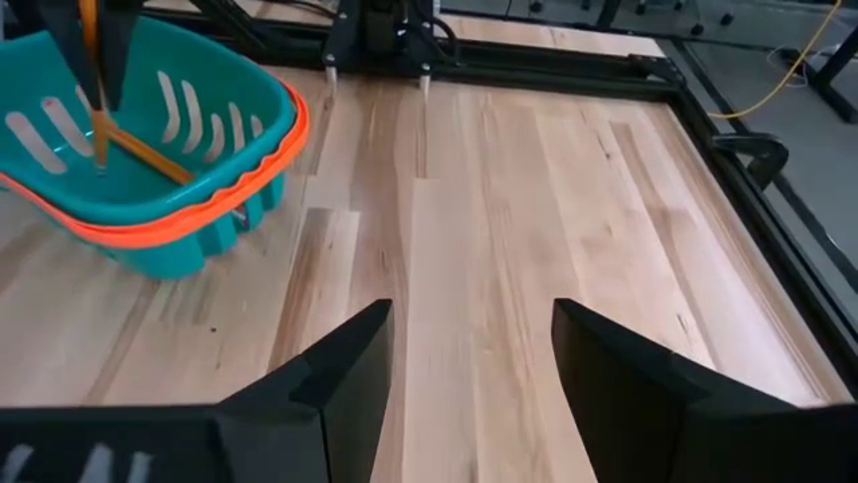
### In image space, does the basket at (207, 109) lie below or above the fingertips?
above

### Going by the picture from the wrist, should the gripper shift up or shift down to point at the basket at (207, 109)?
up

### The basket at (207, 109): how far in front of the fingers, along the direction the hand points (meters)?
0.281 meters

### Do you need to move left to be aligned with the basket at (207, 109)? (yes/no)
yes

